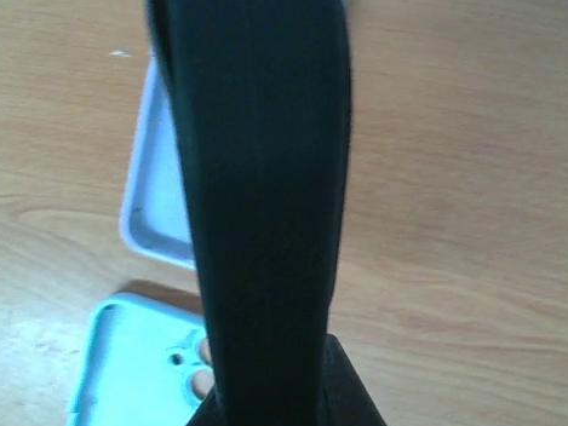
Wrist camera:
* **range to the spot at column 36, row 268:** 240 millimetres
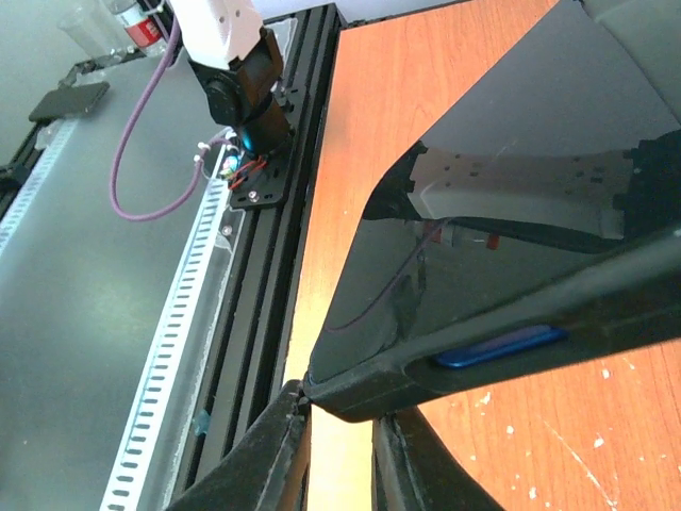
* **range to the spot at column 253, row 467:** 60 millimetres
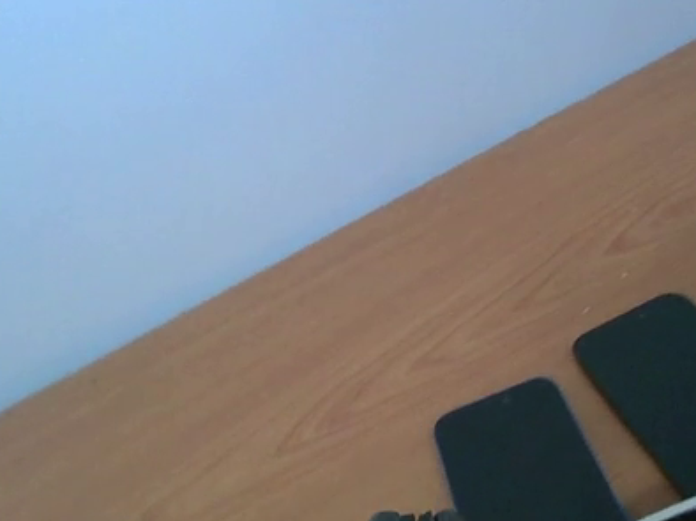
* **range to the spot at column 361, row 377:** 434 millimetres
